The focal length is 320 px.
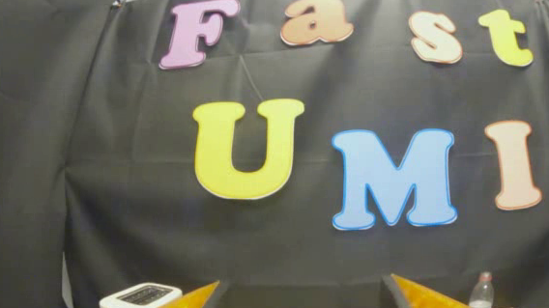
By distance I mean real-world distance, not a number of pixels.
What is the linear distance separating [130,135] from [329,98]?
695mm

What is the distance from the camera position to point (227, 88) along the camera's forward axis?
1.01m

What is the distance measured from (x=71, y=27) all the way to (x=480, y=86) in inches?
63.52

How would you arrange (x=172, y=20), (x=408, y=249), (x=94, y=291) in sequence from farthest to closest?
(x=172, y=20) → (x=94, y=291) → (x=408, y=249)

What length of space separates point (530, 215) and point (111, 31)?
1.85 metres

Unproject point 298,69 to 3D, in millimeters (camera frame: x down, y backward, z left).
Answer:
(-321, -989, -76)

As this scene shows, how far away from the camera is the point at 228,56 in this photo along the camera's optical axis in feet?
3.46

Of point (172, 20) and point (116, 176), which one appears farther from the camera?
point (172, 20)

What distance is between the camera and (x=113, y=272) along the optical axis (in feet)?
2.99

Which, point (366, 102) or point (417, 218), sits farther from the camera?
point (366, 102)

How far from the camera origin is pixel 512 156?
0.79 m

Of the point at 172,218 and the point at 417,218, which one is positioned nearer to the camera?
the point at 417,218

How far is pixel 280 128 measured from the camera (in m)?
0.94

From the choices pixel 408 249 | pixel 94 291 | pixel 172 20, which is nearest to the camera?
pixel 408 249

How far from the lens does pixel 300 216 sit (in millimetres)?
880

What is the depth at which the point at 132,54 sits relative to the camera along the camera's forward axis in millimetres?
1130

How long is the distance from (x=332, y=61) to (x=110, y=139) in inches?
33.01

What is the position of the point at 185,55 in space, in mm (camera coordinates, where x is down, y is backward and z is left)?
(-423, -1092, 346)

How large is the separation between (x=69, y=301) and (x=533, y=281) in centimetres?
166.4

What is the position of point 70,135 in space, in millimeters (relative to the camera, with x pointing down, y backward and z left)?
(-74, -1004, 790)

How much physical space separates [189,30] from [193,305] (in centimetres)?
123.7

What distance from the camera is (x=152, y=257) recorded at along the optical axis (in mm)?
910

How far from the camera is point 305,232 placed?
86.8 cm
